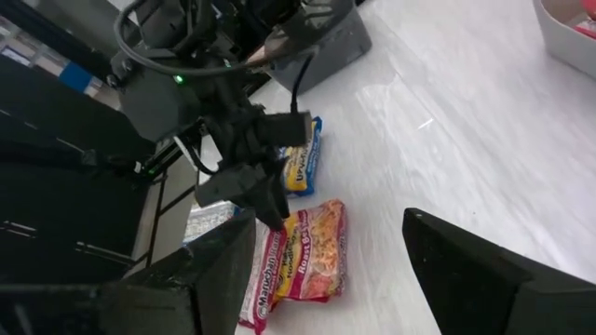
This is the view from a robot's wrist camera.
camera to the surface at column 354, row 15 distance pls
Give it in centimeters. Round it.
Depth: 48 centimeters.
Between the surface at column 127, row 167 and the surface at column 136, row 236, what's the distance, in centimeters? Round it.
approx 204 centimeters
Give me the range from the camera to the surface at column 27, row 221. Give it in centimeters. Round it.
200 centimeters from the camera.
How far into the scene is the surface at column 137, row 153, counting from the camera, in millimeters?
Close to 2987 millimeters.
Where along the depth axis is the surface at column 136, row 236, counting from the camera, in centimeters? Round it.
254 centimeters or so.
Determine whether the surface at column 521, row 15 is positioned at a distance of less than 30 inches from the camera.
yes
